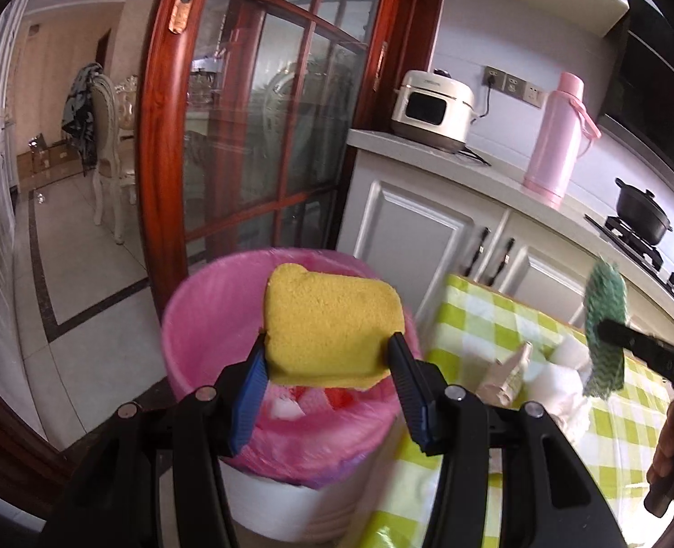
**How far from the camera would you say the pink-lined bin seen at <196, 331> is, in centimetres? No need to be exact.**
27

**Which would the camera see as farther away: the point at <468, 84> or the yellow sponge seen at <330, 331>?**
point at <468, 84>

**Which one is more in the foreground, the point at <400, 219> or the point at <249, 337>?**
point at <249, 337>

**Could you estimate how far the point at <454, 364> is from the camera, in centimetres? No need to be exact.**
33

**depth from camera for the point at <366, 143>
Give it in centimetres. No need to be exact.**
58

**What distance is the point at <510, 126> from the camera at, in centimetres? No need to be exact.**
82

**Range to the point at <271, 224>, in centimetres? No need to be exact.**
73

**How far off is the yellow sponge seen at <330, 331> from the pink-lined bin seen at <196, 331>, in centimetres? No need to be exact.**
22

